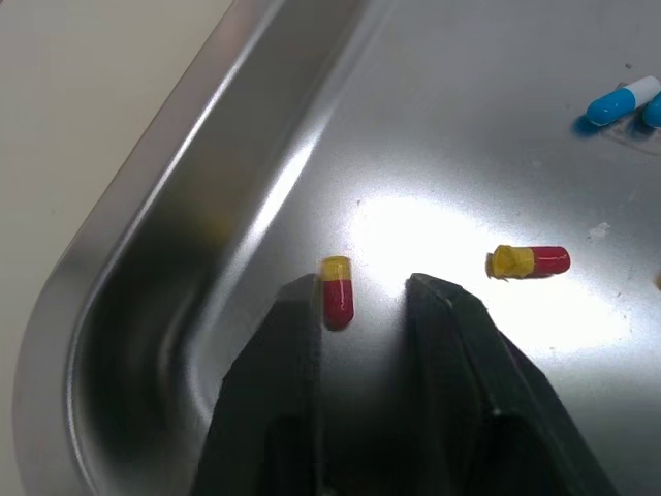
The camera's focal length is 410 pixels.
Question: Which one's nearer, the spot at (105, 424) or the spot at (631, 319)? Reply in plain English.
Answer: Should be the spot at (105, 424).

Question: Where along the depth axis is the spot at (71, 287), counting from the camera? Use millimetres. Reply in plain English.
Answer: The depth is 77 millimetres.

Question: Let me know how far beyond the spot at (621, 434) the spot at (457, 90) sits along the viewing direction. Use millimetres. Reply in plain English.
Answer: My estimate is 29 millimetres.

